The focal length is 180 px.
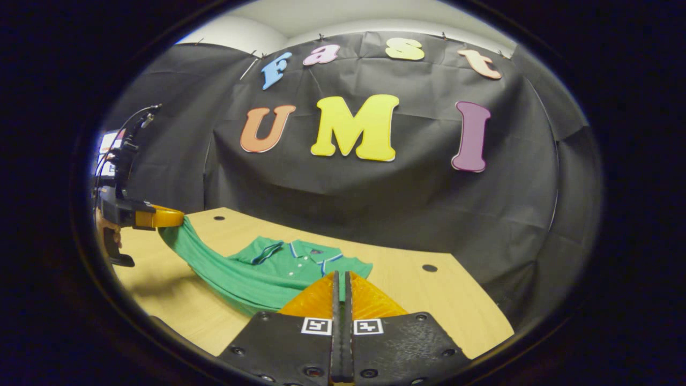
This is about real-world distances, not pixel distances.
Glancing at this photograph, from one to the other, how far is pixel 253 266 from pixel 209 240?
23.0 cm

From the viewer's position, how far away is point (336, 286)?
0.357 feet

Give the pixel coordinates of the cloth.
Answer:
(214, 267)

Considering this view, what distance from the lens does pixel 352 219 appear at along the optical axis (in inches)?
26.76

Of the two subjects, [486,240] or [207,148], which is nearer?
[486,240]

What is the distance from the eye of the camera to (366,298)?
9.3cm

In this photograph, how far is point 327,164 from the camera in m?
0.663

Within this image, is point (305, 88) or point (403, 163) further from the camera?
point (305, 88)

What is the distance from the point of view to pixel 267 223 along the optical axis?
2.328 ft

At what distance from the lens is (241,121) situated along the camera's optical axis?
775 mm

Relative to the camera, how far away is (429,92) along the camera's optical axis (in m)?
0.494

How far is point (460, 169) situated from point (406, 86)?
0.434m

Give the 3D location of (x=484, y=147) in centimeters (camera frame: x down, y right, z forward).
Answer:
(-20.7, 50.5, 43.8)

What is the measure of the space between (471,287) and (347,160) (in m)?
0.660

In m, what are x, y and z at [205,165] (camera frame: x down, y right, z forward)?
(-0.230, -0.875, 0.798)

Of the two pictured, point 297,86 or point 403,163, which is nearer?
point 403,163

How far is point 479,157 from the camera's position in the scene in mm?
455

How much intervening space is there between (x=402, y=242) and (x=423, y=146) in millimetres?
418
